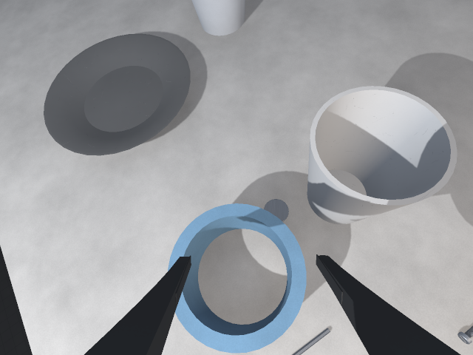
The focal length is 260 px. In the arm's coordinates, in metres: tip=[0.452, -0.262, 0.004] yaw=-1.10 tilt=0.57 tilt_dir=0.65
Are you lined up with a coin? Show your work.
Coin: at (277, 208)
Where the gripper would land: (257, 267)
Error right in the image: about 0.020 m
Error up in the image: about 0.050 m
Image right, in the arm's axes = (cos(yaw), sin(yaw)) = (cos(-1.10), sin(-1.10)) = (0.454, -0.891)
Image up, in the arm's axes = (-sin(yaw), cos(yaw)) = (0.891, 0.454)
Move = error right * image right + error up * image up = 0.020 * (0.454, -0.891) + 0.050 * (0.891, 0.454) = (0.054, 0.005) m
Target = tip + move = (0.452, -0.262) + (0.054, 0.005) = (0.506, -0.257) m
Distance to move = sqrt(0.054^2 + 0.005^2) = 0.054 m
Lined up (within 0.02 m)? 0.054 >= 0.02, so no
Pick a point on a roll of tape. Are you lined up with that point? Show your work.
Roll of tape: at (194, 299)
Where the gripper would land: (257, 267)
Error right in the image: about -0.047 m
Error up in the image: about -0.024 m
Image right, in the arm's axes = (cos(yaw), sin(yaw)) = (cos(-1.10), sin(-1.10)) = (0.454, -0.891)
Image up, in the arm's axes = (-sin(yaw), cos(yaw)) = (0.891, 0.454)
Move = error right * image right + error up * image up = -0.047 * (0.454, -0.891) + (-0.024) * (0.891, 0.454) = (-0.043, 0.031) m
Target = tip + move = (0.452, -0.262) + (-0.043, 0.031) = (0.409, -0.231) m
Distance to move = sqrt((-0.043)^2 + 0.031^2) = 0.053 m
Lined up (within 0.02 m)? 0.053 >= 0.02, so no
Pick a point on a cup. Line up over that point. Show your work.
Cup: at (376, 154)
Where the gripper would land: (257, 267)
Error right in the image: about 0.096 m
Error up in the image: about 0.079 m
Image right, in the arm's axes = (cos(yaw), sin(yaw)) = (cos(-1.10), sin(-1.10)) = (0.454, -0.891)
Image up, in the arm's axes = (-sin(yaw), cos(yaw)) = (0.891, 0.454)
Move = error right * image right + error up * image up = 0.096 * (0.454, -0.891) + 0.079 * (0.891, 0.454) = (0.114, -0.050) m
Target = tip + move = (0.452, -0.262) + (0.114, -0.050) = (0.566, -0.312) m
Distance to move = sqrt(0.114^2 + (-0.050)^2) = 0.124 m
Already lined up (within 0.02 m)? 0.124 >= 0.02, so no
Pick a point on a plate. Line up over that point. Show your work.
Plate: at (117, 94)
Where the gripper would land: (257, 267)
Error right in the image: about -0.161 m
Error up in the image: about 0.197 m
Image right, in the arm's axes = (cos(yaw), sin(yaw)) = (cos(-1.10), sin(-1.10)) = (0.454, -0.891)
Image up, in the arm's axes = (-sin(yaw), cos(yaw)) = (0.891, 0.454)
Move = error right * image right + error up * image up = -0.161 * (0.454, -0.891) + 0.197 * (0.891, 0.454) = (0.102, 0.233) m
Target = tip + move = (0.452, -0.262) + (0.102, 0.233) = (0.554, -0.029) m
Distance to move = sqrt(0.102^2 + 0.233^2) = 0.254 m
Already lined up (within 0.02 m)? 0.254 >= 0.02, so no
